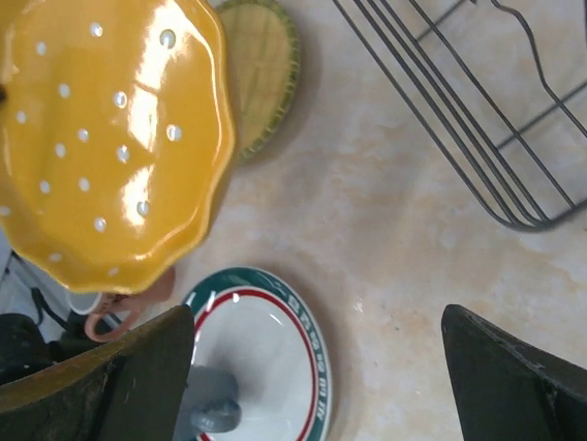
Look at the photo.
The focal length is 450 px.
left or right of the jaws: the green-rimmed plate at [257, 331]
left
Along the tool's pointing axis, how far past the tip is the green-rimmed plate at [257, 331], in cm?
12.5 centimetres
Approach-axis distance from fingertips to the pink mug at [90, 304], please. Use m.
0.154 metres
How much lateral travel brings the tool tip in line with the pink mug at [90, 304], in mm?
223 millimetres to the left
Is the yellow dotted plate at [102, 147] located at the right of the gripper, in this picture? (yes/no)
no
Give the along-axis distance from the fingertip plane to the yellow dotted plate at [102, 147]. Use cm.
12.4 centimetres
